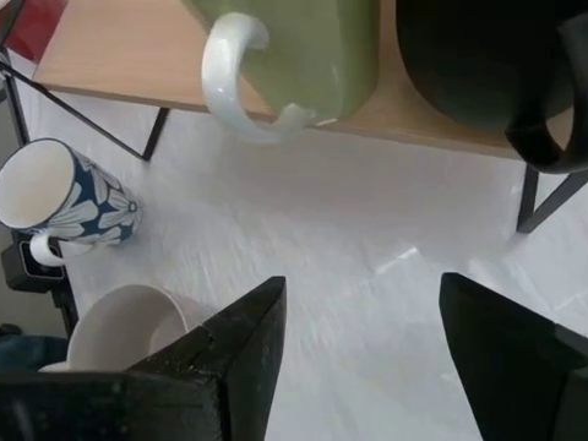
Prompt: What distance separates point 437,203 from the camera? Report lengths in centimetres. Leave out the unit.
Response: 35.4

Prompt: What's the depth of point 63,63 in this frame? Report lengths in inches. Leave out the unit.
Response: 12.6

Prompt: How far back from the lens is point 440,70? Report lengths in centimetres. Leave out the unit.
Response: 16.8

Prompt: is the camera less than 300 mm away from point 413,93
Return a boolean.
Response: True

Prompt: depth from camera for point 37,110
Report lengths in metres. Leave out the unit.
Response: 0.527

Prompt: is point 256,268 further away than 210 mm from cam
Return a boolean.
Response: True

